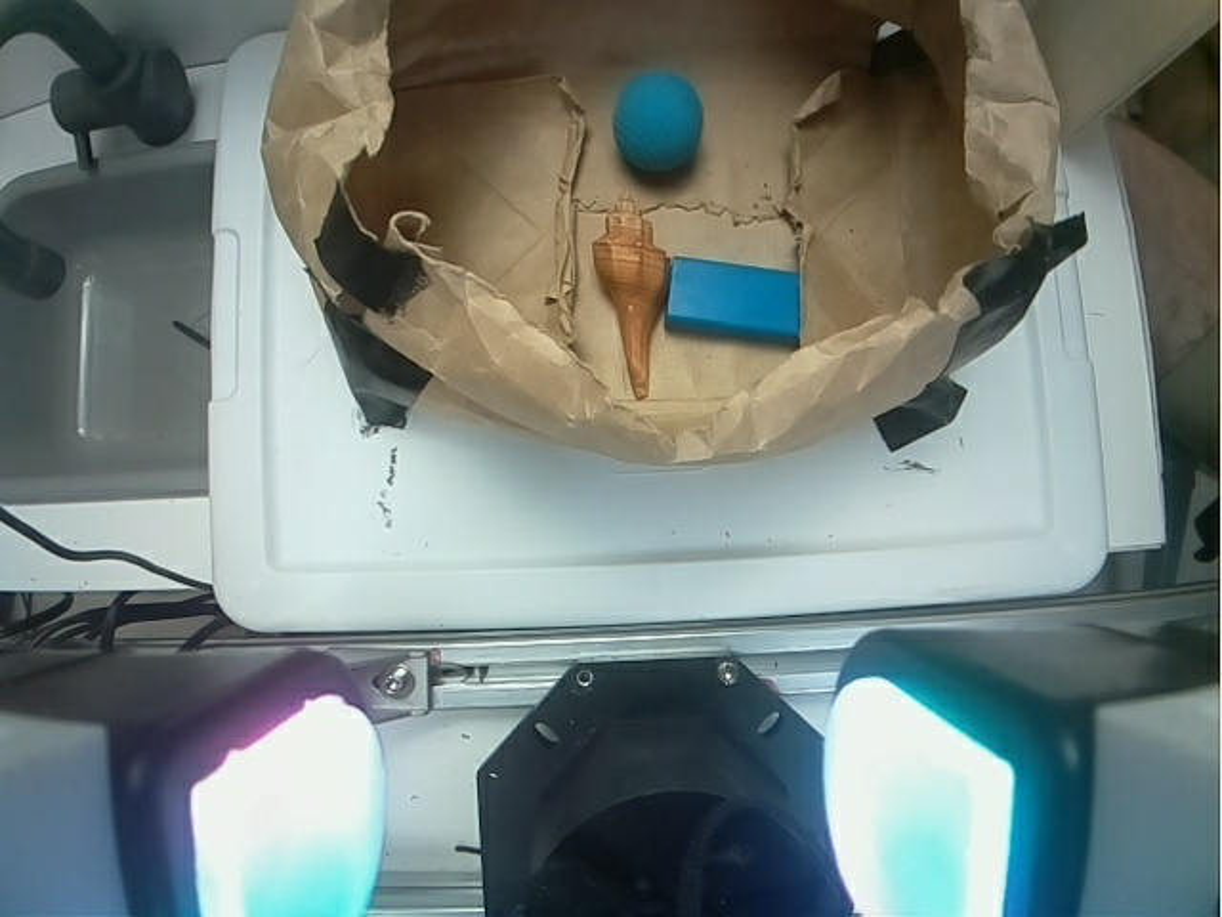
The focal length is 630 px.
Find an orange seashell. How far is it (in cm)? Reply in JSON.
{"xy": [629, 283], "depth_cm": 27.2}
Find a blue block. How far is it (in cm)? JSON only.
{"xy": [734, 298], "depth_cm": 28.0}
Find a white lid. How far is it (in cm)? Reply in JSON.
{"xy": [648, 533], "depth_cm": 28.4}
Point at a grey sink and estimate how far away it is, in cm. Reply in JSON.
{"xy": [96, 327], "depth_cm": 32.5}
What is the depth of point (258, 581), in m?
0.28
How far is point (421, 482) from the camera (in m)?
0.29
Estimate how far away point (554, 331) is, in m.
0.29
